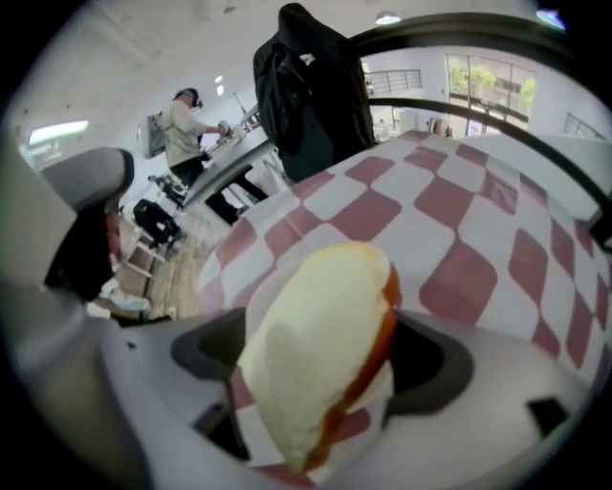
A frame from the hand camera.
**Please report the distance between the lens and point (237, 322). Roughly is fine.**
7 centimetres

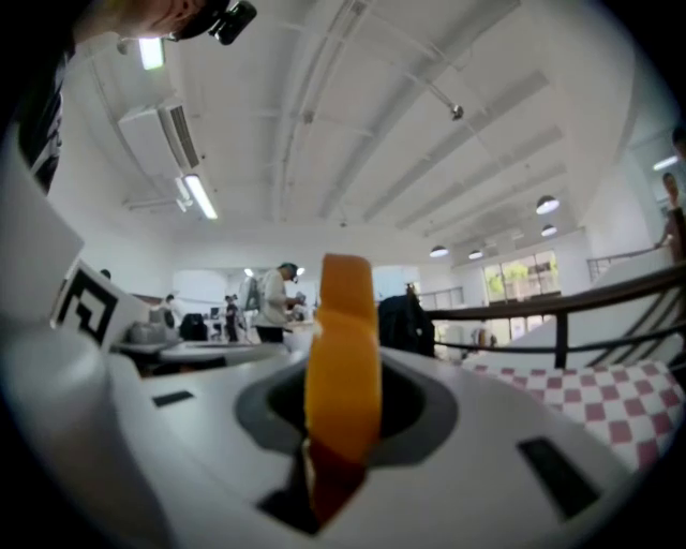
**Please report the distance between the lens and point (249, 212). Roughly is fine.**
305 centimetres

